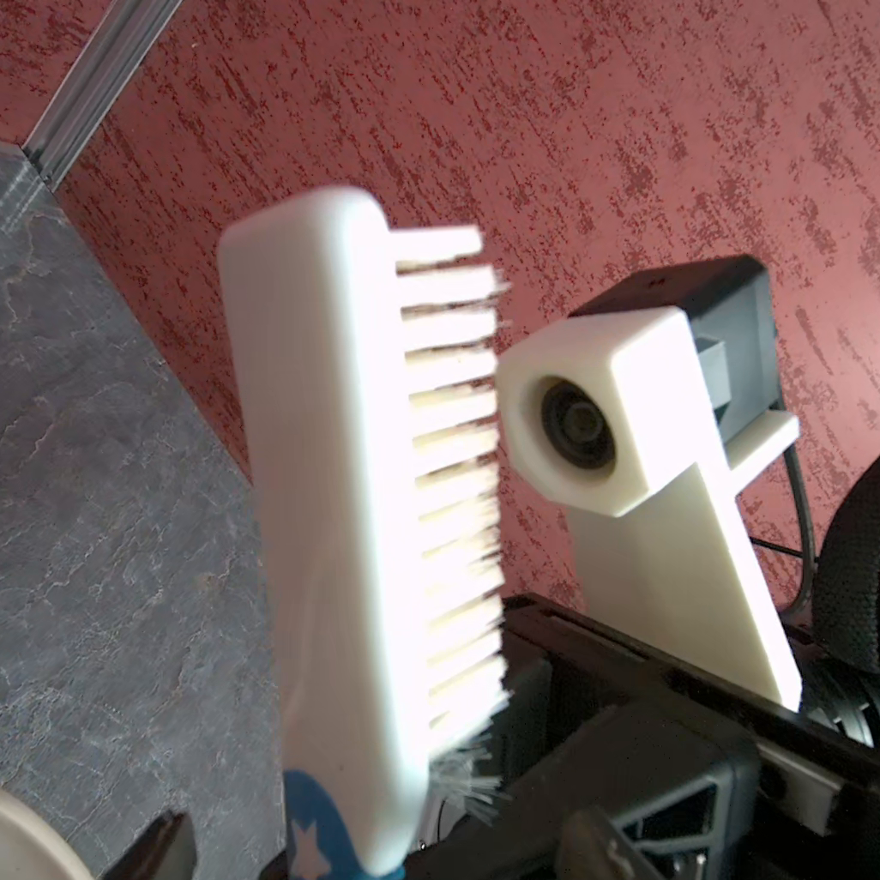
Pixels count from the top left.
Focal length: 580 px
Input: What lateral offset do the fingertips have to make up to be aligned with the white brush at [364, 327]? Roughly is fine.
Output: Left 2 mm.
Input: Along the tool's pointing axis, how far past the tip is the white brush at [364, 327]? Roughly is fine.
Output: 13 mm.
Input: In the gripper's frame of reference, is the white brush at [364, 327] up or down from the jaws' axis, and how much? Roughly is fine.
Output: Up 74 mm.
